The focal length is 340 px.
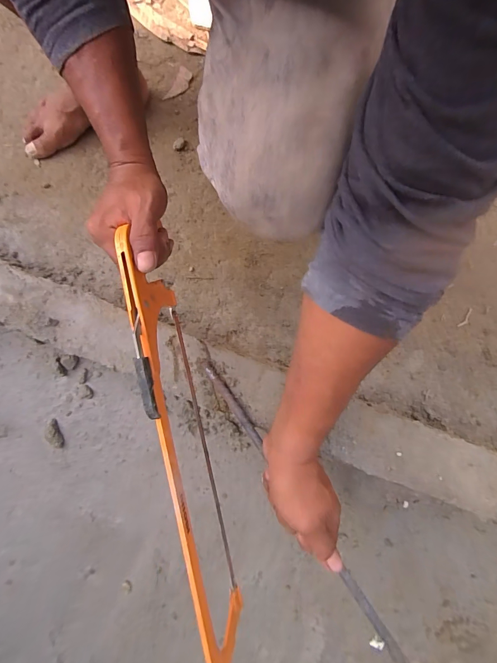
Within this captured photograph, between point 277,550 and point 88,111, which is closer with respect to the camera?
point 88,111

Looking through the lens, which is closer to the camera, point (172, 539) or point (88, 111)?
point (88, 111)

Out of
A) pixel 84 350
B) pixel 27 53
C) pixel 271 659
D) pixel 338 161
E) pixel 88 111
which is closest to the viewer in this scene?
pixel 338 161

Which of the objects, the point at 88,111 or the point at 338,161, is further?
the point at 88,111

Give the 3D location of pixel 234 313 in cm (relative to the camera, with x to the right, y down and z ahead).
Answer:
(-2.3, -3.5, 54.5)

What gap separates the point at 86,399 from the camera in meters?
0.55

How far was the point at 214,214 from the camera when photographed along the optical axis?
0.57 meters

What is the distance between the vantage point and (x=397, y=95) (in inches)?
6.74

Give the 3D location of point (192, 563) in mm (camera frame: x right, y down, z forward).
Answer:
(-47, 189, 308)

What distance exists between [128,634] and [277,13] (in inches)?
29.73

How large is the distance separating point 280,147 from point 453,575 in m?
0.62

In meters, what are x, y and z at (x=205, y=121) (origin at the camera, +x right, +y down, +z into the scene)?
(-0.039, -0.193, 0.286)

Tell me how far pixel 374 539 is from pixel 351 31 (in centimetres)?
61.2

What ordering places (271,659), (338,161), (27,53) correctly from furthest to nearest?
1. (27,53)
2. (271,659)
3. (338,161)

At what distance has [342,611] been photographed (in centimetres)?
53.1

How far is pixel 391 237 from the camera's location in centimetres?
22.9

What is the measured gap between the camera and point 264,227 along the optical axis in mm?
291

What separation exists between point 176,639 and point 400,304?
56.8 centimetres

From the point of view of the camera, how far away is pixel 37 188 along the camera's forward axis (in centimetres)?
56.5

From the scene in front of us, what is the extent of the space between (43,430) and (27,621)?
0.851 feet

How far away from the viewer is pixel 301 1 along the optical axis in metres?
0.23

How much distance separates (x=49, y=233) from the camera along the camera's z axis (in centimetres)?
55.8

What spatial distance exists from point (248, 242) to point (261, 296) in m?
0.10
